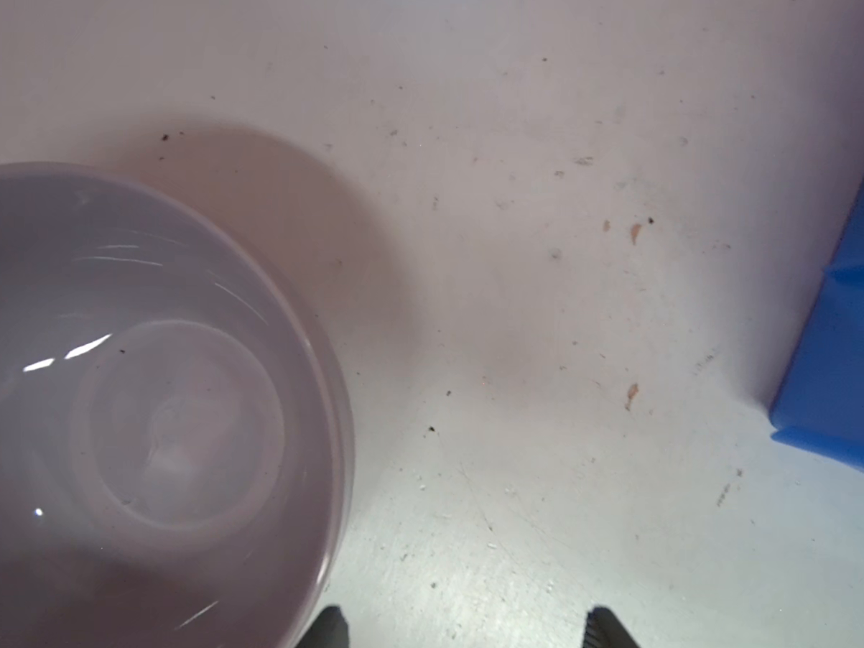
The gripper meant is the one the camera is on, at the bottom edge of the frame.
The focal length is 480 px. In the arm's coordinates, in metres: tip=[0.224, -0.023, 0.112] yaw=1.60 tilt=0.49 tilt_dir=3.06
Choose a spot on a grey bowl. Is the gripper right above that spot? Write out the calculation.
Grey bowl: at (47, 463)
Spot straight below the gripper: (446, 499)
Gap right in the image ≈ -0.156 m
Gap up in the image ≈ 0.017 m
Image right, in the arm's axes = (cos(yaw), sin(yaw)) = (cos(1.60), sin(1.60)) = (-0.029, 1.000)
Image up, in the arm's axes = (-sin(yaw), cos(yaw)) = (-1.000, -0.029)
Move = gap right * image right + gap up * image up = -0.156 * (-0.029, 1.000) + 0.017 * (-1.000, -0.029) = (-0.012, -0.156) m
Target = tip + move = (0.224, -0.023) + (-0.012, -0.156) = (0.212, -0.179) m
Length of the move = sqrt((-0.012)^2 + (-0.156)^2) = 0.156 m
Lined up (within 0.02 m)? 0.156 >= 0.02, so no
